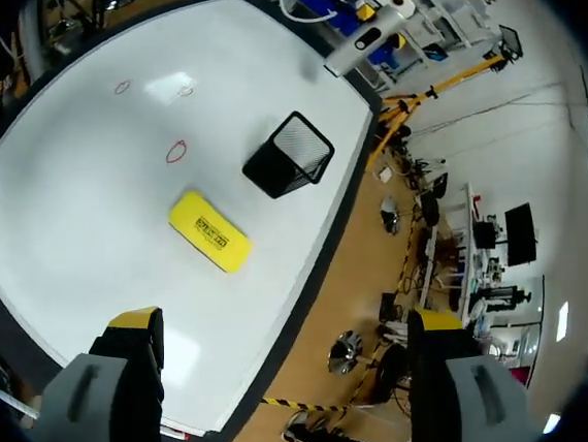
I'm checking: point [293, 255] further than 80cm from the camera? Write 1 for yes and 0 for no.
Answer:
0
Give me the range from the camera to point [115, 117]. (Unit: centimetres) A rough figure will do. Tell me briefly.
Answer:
Close to 21cm.
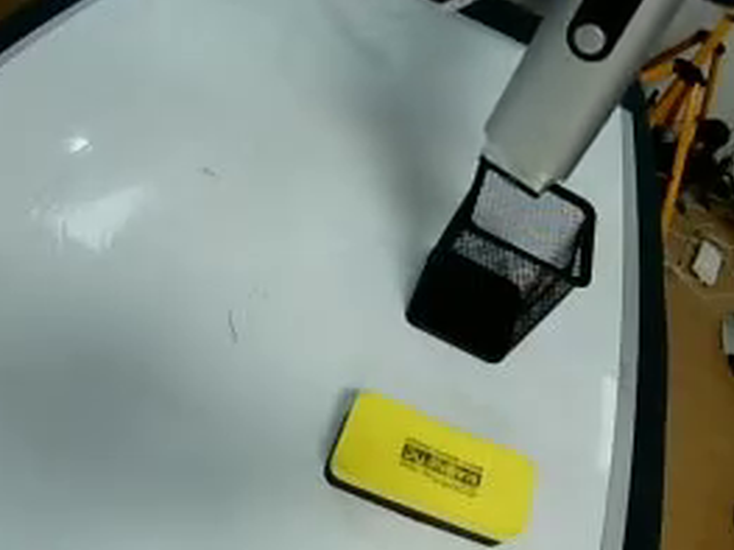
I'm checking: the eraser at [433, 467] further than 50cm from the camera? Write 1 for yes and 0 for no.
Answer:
0
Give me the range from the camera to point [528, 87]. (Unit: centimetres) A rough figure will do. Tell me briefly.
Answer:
Close to 25cm.
